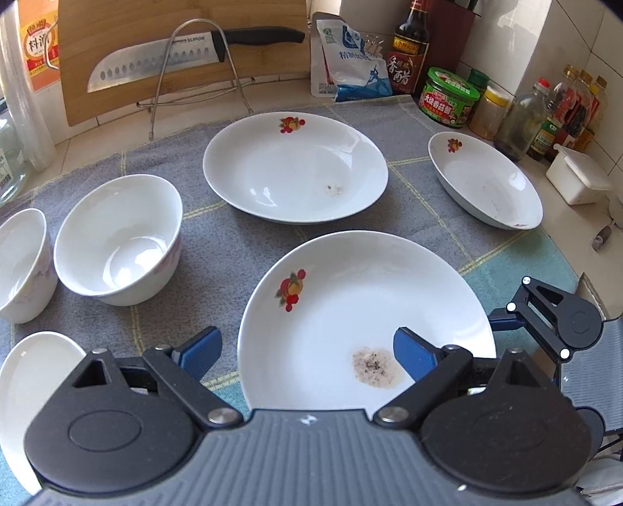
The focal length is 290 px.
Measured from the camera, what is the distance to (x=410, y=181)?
31.1 cm

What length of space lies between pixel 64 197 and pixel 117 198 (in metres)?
0.13

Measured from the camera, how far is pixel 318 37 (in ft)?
1.20

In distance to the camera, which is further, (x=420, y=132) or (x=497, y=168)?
(x=420, y=132)

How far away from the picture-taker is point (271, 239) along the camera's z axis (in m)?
0.24

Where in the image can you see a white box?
(576,175)

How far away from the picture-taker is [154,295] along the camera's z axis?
7.85 inches

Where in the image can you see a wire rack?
(195,55)

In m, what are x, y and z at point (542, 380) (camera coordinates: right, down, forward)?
(0.071, 0.037, 0.060)

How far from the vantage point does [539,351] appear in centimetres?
20.3

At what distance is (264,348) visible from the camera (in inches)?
6.75

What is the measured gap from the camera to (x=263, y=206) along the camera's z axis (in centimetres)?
25.5

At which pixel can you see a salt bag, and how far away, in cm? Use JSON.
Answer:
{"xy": [351, 66], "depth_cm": 38.0}

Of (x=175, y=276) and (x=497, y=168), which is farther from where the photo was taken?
(x=497, y=168)

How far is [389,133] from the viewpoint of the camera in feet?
1.21

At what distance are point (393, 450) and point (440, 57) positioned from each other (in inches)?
23.67

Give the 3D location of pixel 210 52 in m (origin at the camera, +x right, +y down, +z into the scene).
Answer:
(-0.124, -0.263, 0.280)

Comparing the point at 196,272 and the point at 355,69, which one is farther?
the point at 355,69

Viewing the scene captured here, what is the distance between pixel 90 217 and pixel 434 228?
1.044ft

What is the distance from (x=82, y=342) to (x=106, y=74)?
0.31 m
